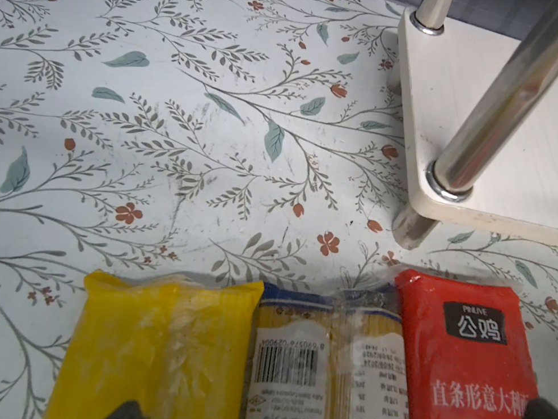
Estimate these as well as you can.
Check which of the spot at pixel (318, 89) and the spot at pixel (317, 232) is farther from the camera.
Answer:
The spot at pixel (318, 89)
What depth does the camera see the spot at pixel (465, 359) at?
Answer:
Approximately 20.2 centimeters
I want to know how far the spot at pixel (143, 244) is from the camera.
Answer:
Approximately 24.4 centimeters
